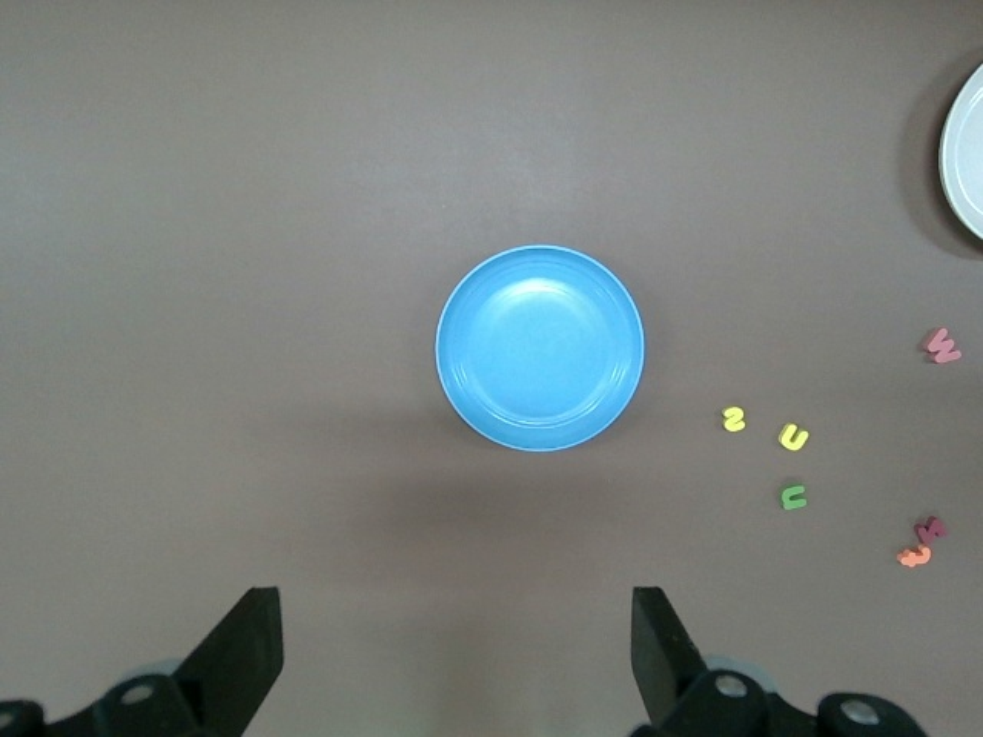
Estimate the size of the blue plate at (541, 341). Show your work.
Real span: about 19.6 cm
Opposite edges: (436, 348), (642, 348)
Span in pixels = 642 - 436 = 206 px
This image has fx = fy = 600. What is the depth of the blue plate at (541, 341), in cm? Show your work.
Distance from the camera = focal length * real span / span in pixels = 600 * 19.6 / 206 = 57.1 cm
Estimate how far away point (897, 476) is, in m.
0.610
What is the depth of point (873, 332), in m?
0.586
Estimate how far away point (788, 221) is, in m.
0.570
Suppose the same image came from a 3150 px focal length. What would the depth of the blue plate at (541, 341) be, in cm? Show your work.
Distance from the camera = focal length * real span / span in pixels = 3150 * 19.6 / 206 = 299.7 cm
